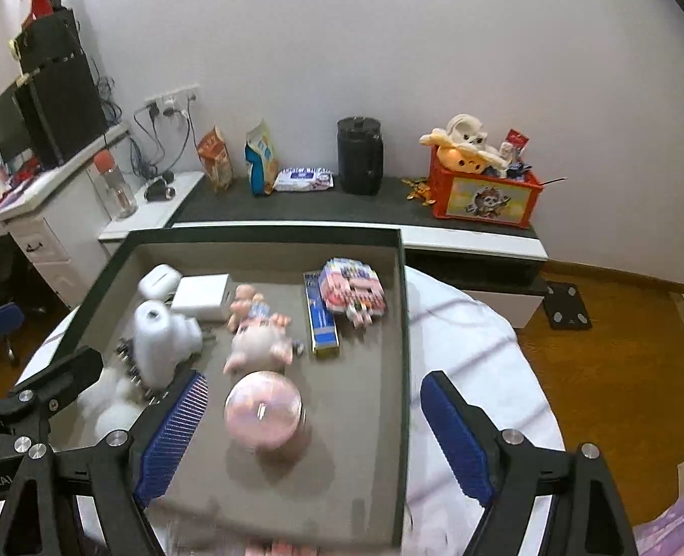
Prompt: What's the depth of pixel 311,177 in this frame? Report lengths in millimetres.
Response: 992 millimeters

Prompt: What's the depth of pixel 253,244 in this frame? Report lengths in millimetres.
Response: 276 millimeters

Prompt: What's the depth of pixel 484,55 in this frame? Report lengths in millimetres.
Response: 693 millimeters

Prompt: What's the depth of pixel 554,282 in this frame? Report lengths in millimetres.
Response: 1207 millimeters

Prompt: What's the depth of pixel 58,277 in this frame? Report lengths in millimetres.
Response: 776 millimeters

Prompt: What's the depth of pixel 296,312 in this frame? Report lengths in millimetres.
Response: 266 millimeters

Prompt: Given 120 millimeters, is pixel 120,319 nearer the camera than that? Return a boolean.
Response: false

